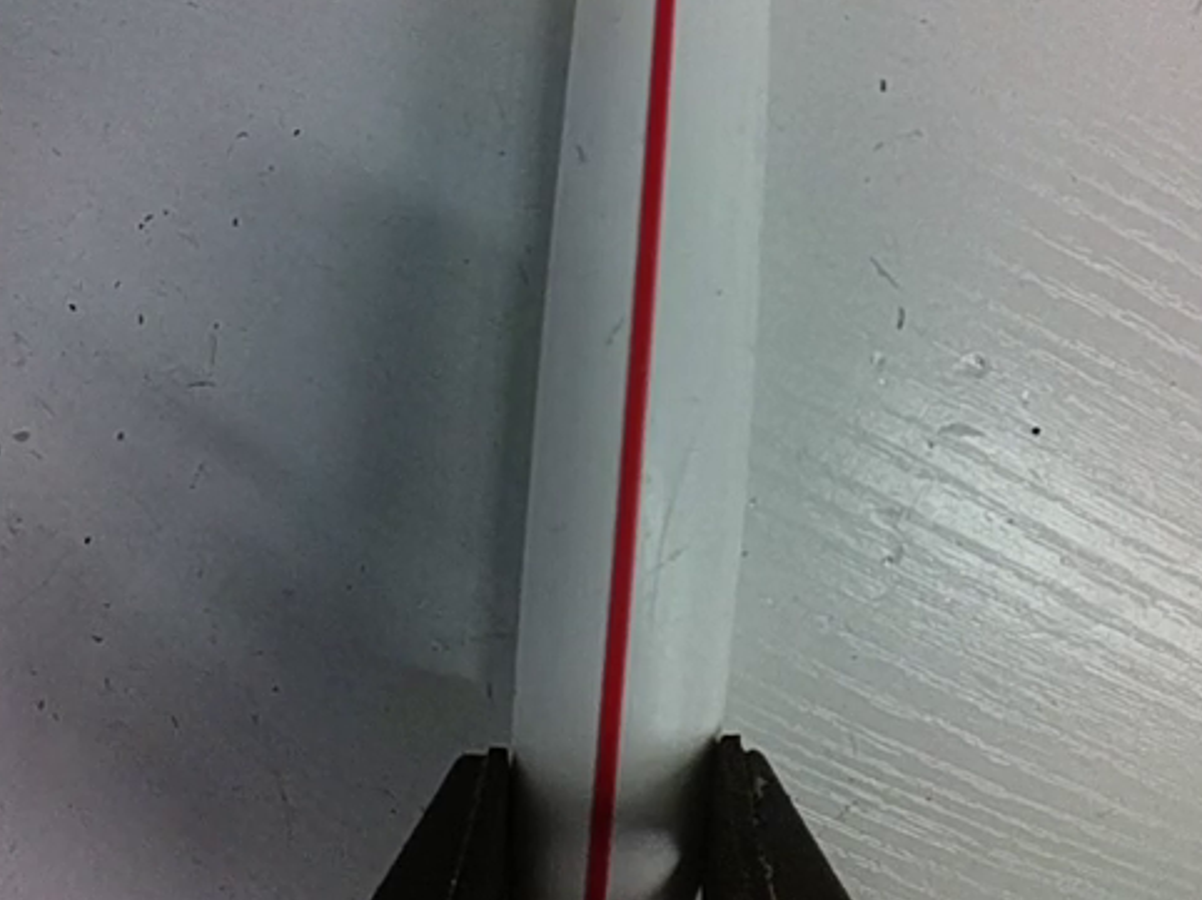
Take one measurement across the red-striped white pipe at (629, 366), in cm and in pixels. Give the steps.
Real span ≈ 2.8 cm
Endpoints: (543, 360), (751, 376)
Apparent span = √((751 - 543)² + (376 - 360)²) = 209 px
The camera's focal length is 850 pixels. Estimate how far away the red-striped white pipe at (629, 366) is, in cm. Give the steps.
Distance = focal length × real span / apparent span = 850 × 2.8 / 209 = 11.4 cm
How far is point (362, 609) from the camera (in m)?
0.11
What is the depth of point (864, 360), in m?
0.11
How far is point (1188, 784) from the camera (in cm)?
9.5
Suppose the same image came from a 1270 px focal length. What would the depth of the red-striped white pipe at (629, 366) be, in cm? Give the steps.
Distance = focal length × real span / apparent span = 1270 × 2.8 / 209 = 17.0 cm
